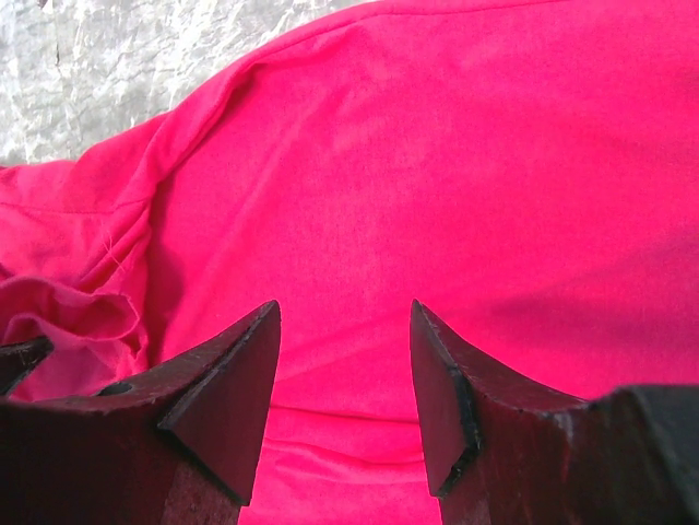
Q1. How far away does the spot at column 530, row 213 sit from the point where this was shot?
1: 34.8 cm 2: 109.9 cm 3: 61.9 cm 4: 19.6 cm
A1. 4

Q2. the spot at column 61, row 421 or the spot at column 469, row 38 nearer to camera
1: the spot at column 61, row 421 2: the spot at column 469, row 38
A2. 1

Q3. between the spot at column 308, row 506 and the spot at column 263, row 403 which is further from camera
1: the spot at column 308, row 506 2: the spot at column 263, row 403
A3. 1

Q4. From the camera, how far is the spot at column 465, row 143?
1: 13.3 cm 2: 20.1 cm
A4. 2

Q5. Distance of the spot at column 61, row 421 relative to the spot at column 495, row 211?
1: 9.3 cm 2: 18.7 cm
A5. 2

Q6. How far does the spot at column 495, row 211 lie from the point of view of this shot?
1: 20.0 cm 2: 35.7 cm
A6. 1

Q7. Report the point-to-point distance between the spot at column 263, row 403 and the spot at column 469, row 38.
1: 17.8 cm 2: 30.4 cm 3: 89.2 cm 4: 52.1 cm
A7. 1

